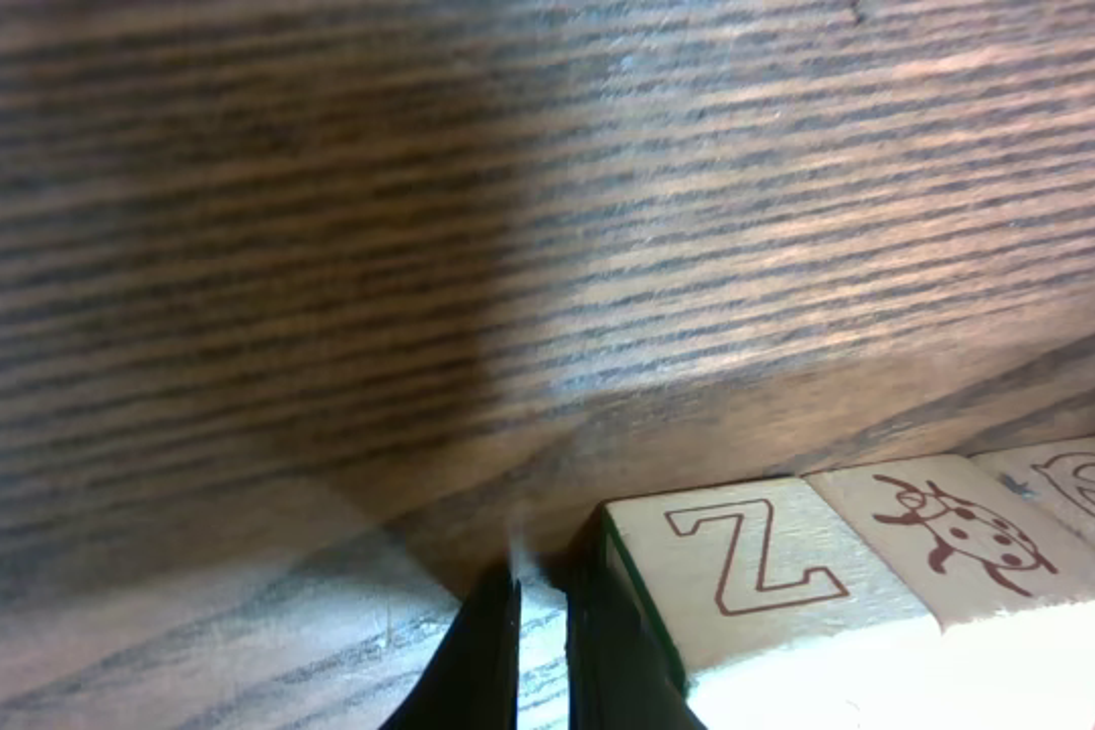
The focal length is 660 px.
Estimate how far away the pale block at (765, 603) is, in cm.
7.5
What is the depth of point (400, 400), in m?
0.080
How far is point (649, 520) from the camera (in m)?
0.089
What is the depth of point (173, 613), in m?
0.086
